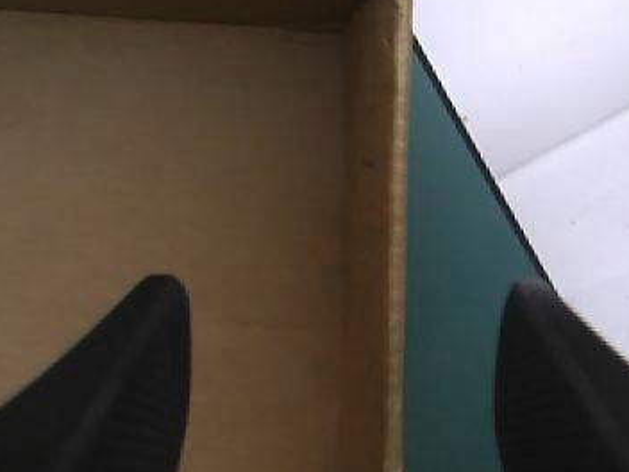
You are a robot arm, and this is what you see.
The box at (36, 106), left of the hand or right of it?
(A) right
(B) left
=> B
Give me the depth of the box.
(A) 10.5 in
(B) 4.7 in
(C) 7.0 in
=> A
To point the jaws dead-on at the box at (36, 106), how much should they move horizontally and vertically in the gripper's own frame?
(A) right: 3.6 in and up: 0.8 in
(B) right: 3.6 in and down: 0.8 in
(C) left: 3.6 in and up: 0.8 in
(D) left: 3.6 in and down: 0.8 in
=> D
